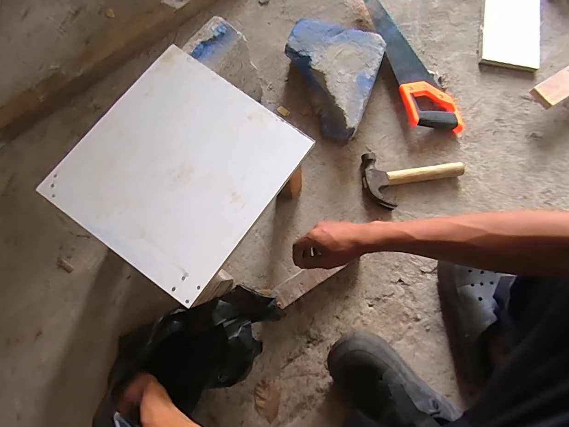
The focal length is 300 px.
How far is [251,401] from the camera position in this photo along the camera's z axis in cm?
57.5

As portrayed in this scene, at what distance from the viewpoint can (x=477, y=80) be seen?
698mm

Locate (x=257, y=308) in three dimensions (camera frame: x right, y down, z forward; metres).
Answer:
(-0.044, 0.159, 0.517)

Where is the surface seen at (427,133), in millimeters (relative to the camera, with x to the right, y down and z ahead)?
(323, -180, 670)

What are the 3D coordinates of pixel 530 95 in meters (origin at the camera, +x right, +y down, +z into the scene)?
(0.567, -0.272, 0.672)

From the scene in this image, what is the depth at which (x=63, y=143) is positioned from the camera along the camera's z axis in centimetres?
70.5

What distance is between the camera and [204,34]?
0.49 m

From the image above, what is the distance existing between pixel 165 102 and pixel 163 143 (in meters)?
0.07

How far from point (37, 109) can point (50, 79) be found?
0.256 ft

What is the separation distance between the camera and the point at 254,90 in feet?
2.09

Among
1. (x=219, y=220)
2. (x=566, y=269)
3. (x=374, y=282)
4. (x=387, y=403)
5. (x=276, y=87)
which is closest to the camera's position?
(x=566, y=269)

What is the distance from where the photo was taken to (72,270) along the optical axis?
0.63m

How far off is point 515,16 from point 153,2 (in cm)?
97.6

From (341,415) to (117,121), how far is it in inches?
25.20

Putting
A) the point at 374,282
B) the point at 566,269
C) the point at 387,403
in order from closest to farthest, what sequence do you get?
the point at 566,269 < the point at 387,403 < the point at 374,282

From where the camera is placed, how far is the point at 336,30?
0.65m

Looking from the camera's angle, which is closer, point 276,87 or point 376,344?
point 376,344

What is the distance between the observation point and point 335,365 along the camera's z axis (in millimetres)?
502

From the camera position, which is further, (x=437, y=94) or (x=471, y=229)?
(x=437, y=94)

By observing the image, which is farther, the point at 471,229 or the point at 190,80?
the point at 190,80

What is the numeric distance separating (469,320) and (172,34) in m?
0.87

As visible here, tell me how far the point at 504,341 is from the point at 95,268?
29.97 inches

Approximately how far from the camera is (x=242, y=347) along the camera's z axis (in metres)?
0.47
